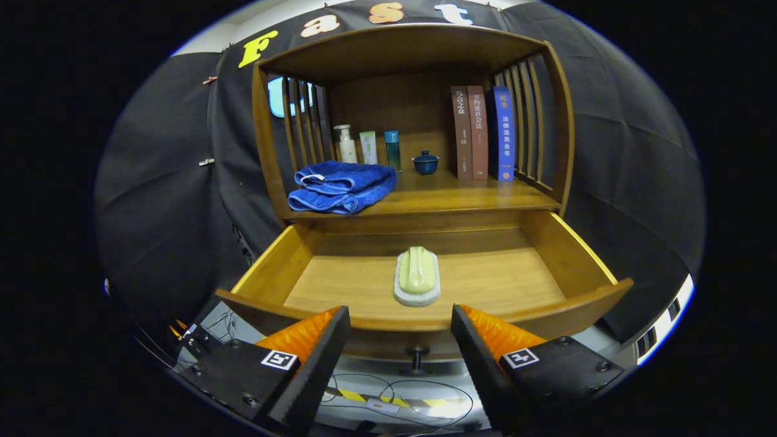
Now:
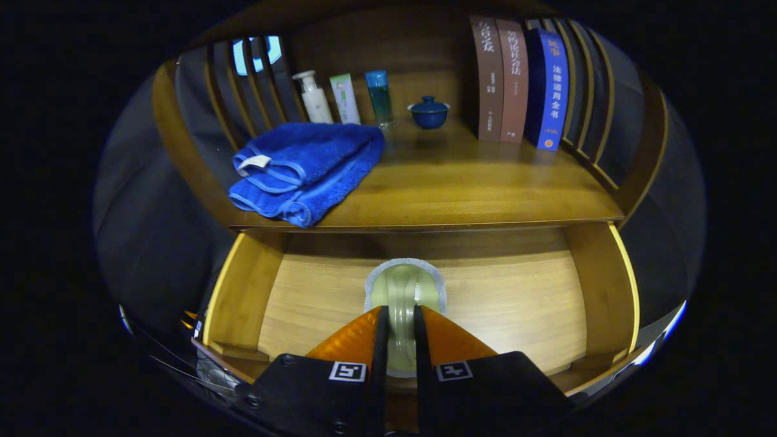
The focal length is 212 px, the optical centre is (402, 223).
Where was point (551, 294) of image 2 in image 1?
[524, 272]
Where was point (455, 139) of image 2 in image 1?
[443, 180]
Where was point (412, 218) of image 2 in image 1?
[416, 210]
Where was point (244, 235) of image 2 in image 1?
[292, 227]
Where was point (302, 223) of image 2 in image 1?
[350, 210]
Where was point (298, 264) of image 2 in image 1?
[324, 261]
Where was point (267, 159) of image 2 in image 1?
[322, 177]
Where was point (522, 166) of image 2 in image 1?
[490, 189]
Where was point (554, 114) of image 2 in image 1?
[506, 153]
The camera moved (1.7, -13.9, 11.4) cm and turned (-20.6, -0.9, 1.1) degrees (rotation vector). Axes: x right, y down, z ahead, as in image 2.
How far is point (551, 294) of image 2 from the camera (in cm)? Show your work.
In image 1: (524, 272)
Lens distortion: too large to triangulate
Depth by eye: about 22.8 cm
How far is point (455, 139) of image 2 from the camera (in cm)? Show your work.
In image 1: (443, 180)
Lens distortion: too large to triangulate
Depth by eye: about 31.0 cm
